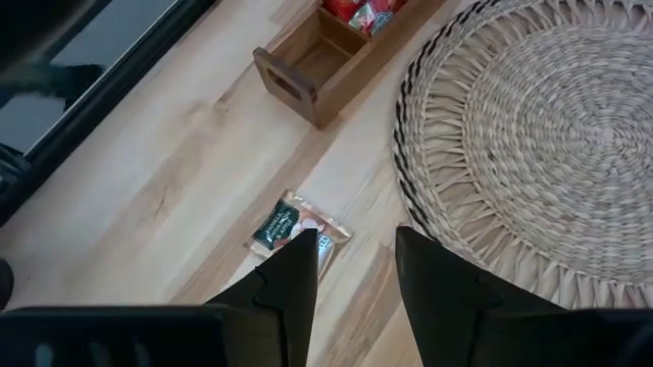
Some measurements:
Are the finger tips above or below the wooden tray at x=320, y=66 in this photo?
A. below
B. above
A
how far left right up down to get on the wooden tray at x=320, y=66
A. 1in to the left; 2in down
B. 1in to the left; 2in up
B
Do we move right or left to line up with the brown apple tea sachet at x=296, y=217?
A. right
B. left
B
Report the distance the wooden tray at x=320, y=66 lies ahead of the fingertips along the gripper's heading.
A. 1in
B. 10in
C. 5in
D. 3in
B
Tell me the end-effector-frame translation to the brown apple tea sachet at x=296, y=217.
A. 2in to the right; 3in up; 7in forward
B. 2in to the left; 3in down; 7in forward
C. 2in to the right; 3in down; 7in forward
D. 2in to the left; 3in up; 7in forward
B
